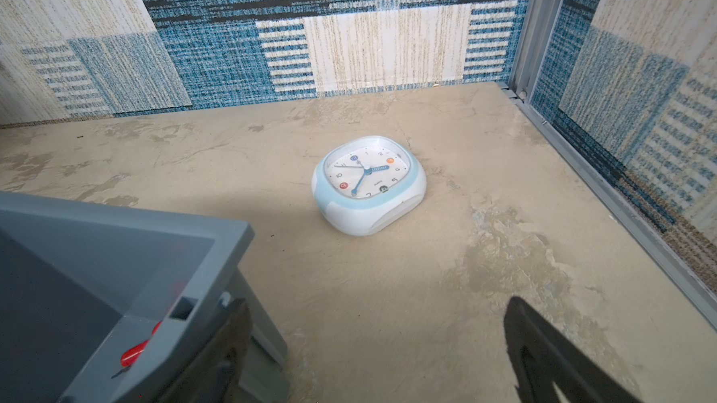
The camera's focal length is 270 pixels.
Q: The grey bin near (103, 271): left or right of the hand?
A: left
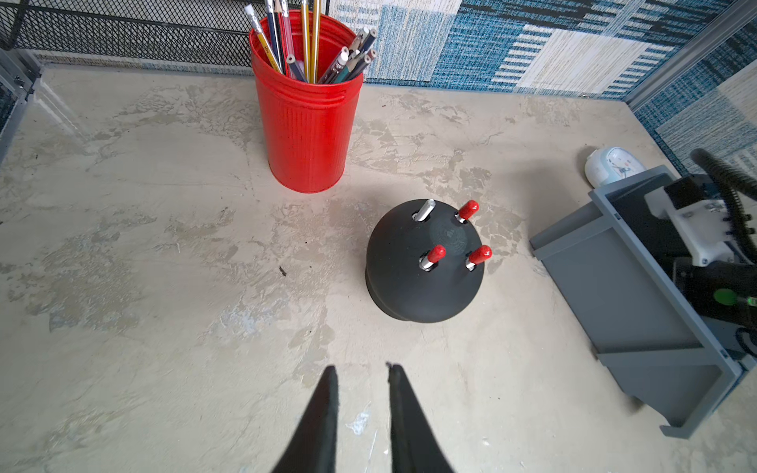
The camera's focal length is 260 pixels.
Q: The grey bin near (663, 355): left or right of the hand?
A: right
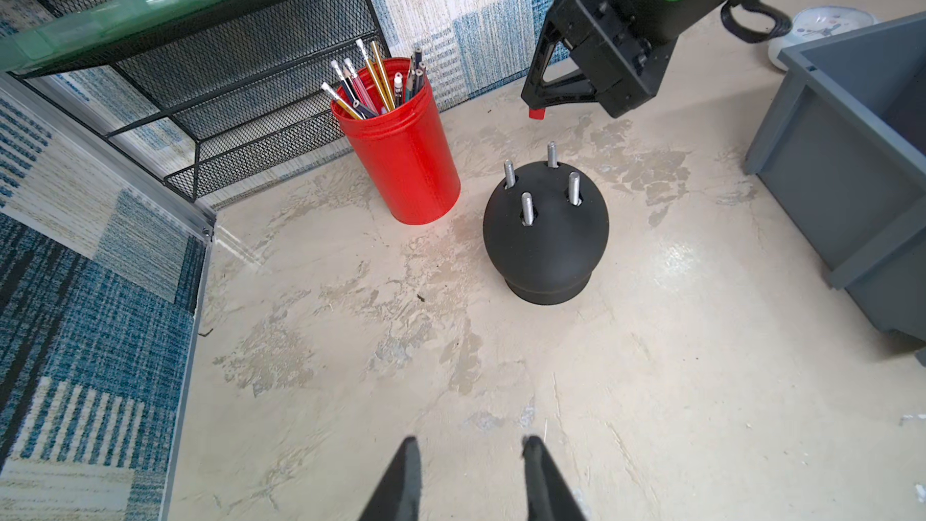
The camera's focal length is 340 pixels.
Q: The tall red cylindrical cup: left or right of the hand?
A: left
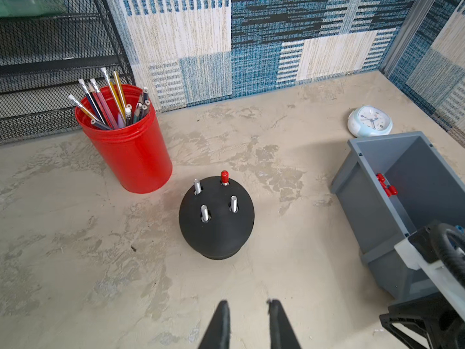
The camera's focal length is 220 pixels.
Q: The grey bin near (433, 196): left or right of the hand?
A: right
